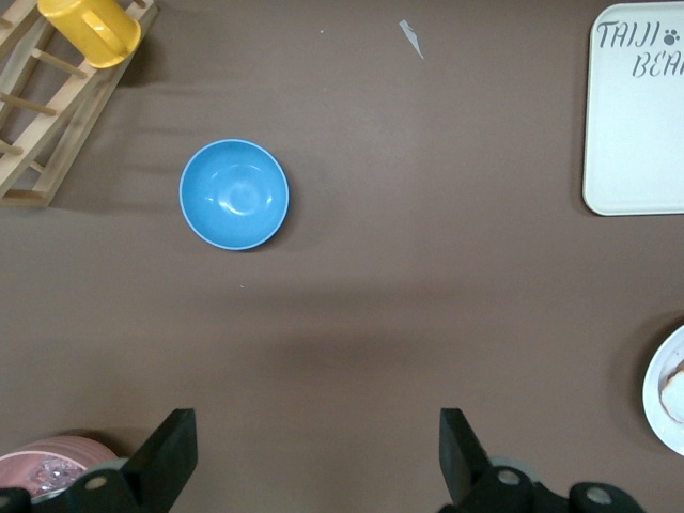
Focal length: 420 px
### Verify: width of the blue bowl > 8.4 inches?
nope

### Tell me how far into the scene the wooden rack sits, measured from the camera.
20.7 inches

